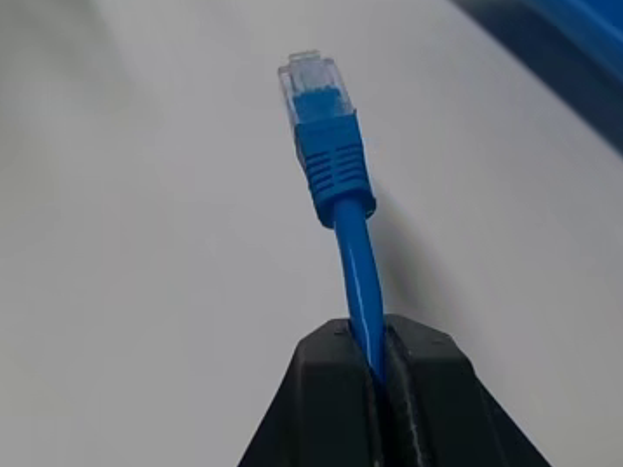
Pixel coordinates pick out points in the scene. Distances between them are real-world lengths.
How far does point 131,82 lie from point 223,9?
40 millimetres

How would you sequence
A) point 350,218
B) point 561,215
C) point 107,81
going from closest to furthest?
point 350,218
point 561,215
point 107,81

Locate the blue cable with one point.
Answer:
(341,209)

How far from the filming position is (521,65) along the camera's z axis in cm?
19.4

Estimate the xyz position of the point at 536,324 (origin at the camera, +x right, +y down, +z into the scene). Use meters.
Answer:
(0.048, 0.020, 0.148)

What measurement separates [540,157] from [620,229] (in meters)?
0.027

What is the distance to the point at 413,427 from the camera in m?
0.070

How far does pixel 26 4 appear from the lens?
24.1 cm

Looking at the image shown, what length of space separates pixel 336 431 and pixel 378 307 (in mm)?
27

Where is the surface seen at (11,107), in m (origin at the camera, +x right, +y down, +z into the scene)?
(-0.091, -0.038, 0.210)

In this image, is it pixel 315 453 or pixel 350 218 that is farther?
pixel 350 218

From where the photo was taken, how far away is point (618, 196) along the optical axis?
16.5cm

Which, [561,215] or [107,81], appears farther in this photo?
[107,81]

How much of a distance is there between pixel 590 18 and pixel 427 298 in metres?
0.068

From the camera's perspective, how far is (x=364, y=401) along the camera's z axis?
7.3cm

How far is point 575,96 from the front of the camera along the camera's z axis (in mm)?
185

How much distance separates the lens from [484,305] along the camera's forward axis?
15.2 cm

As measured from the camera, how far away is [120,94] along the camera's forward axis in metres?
0.206
